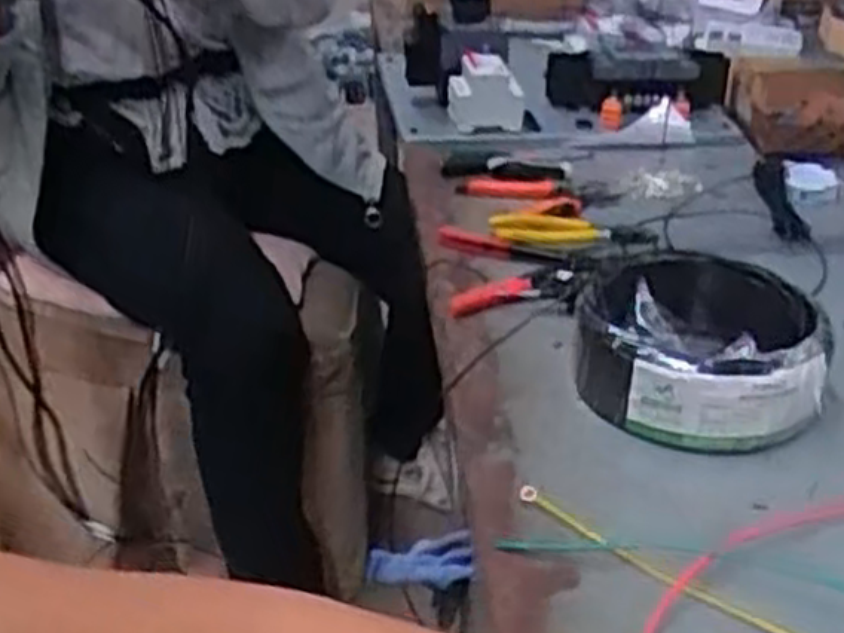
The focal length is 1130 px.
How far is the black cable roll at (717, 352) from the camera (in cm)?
89.8
